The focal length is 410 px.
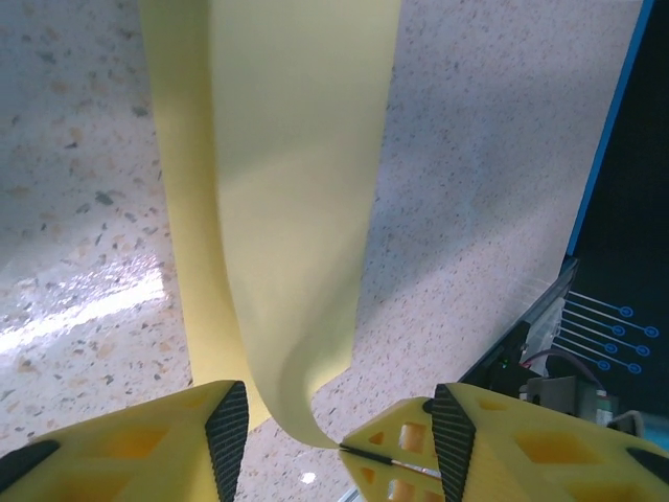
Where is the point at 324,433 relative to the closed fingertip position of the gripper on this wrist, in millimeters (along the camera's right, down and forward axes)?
(-7, 77, 154)

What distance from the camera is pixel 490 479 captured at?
0.060 metres

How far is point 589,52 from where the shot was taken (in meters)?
0.375

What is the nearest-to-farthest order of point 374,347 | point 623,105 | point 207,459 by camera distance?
point 207,459 → point 374,347 → point 623,105

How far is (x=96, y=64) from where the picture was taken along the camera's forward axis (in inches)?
4.02

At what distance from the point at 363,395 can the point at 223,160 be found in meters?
0.192

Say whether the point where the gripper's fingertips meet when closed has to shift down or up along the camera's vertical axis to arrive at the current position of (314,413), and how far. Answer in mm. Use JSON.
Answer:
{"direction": "down", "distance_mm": 59}

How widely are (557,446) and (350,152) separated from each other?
14.1cm

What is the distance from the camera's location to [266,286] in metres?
0.171

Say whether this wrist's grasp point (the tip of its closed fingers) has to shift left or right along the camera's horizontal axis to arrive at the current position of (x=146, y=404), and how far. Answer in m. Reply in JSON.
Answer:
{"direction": "left", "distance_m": 0.036}

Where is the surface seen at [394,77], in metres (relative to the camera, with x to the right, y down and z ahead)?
(0.028, -0.080, 0.187)

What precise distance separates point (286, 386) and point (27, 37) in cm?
16.8

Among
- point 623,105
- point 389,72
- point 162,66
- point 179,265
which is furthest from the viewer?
point 623,105

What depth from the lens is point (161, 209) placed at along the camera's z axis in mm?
128

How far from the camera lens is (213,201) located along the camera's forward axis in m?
0.140

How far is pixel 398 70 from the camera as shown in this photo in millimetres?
188

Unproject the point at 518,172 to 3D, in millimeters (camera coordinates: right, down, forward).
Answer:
(156, -66, 343)

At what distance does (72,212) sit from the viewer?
110 mm

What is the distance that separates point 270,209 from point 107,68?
72mm

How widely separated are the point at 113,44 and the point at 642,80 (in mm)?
663

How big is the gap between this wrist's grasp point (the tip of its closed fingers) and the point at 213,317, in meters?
0.080

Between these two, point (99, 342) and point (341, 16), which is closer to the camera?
point (99, 342)

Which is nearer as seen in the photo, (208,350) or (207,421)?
(207,421)

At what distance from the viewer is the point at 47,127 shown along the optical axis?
0.099m

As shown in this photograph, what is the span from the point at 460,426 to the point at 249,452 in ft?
0.523

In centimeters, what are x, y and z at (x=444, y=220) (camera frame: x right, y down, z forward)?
(7.4, -2.0, 27.2)

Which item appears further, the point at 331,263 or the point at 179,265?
the point at 331,263
